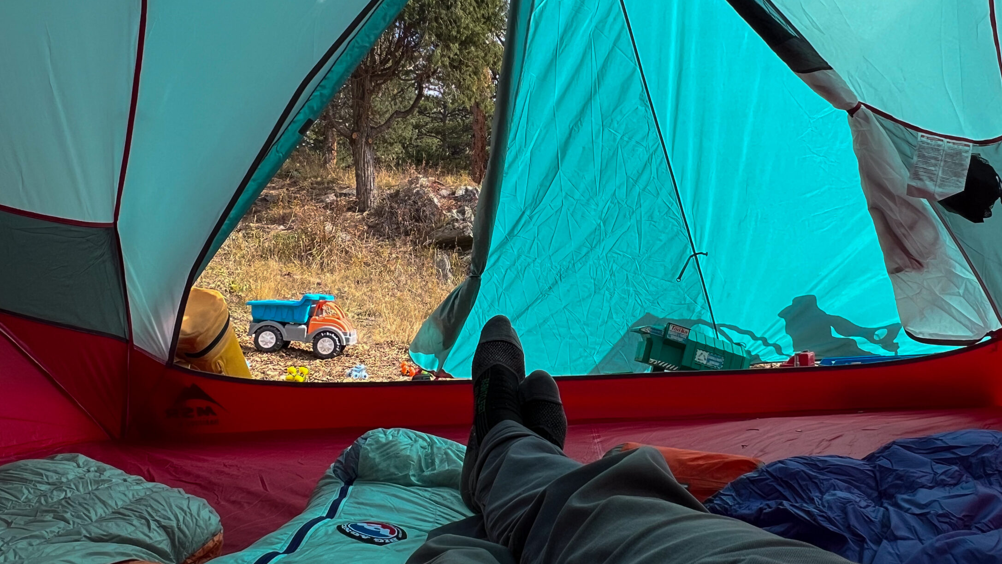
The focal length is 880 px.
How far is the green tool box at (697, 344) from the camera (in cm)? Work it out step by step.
Opposite edges: (635, 356), (751, 355)
True span ≈ 35.9 cm
Span in pixels = √((751 - 635)² + (356 - 355)²) = 116 px
Depth = focal length × true span / span in pixels = 880 × 35.9 / 116 = 272.3 cm
